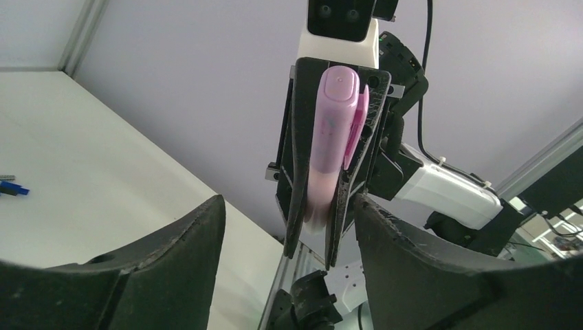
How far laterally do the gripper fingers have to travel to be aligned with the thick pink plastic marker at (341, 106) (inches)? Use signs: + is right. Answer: 0.7
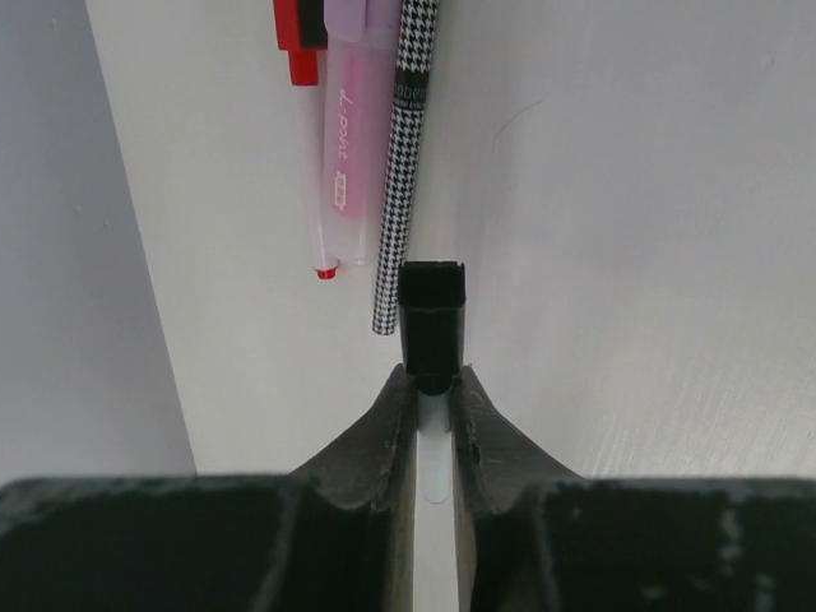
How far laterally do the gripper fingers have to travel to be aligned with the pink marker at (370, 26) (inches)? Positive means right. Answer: -0.7
